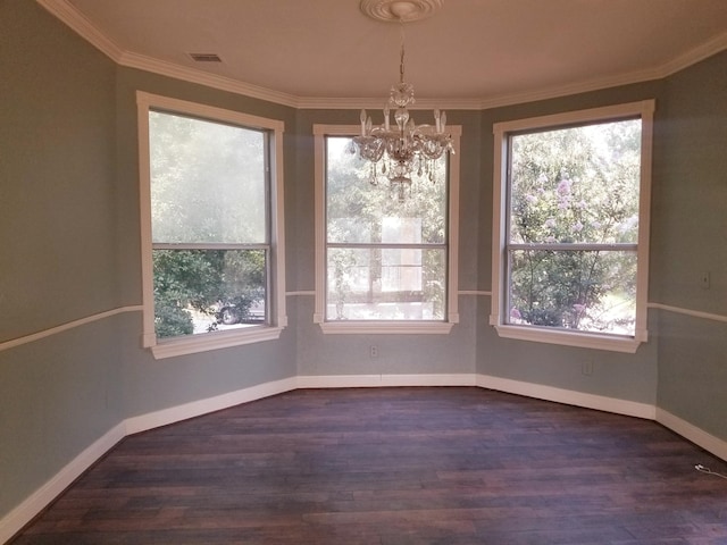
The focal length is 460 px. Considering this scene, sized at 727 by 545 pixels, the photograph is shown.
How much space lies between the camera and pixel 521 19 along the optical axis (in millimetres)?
2693

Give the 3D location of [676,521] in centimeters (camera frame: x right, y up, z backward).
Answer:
(159, -127, -234)

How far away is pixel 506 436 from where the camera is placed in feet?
11.0

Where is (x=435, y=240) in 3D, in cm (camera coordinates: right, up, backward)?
(70, 31, -446)

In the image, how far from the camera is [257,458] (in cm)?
301

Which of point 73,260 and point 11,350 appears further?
point 73,260

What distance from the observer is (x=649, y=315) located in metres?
3.63

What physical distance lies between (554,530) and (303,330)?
2.71 metres

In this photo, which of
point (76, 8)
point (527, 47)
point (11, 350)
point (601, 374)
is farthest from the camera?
point (601, 374)

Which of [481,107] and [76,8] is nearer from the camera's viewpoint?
[76,8]

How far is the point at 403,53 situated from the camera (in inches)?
125

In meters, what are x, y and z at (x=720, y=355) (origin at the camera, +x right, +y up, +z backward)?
(2.35, -0.55, -3.02)

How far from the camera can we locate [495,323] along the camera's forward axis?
4.34m

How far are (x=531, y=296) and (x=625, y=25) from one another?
2263 millimetres

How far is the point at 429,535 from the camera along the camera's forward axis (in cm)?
221

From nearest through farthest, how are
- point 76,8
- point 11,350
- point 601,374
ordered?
point 11,350
point 76,8
point 601,374

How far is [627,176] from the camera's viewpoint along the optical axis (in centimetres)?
371

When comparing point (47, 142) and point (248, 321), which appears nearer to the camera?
point (47, 142)

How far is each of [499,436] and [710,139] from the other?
2510mm

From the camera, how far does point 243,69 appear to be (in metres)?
3.53

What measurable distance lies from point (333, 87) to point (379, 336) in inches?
90.3

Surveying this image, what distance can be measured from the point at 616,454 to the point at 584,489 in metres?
0.61

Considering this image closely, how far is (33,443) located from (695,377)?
13.5 ft
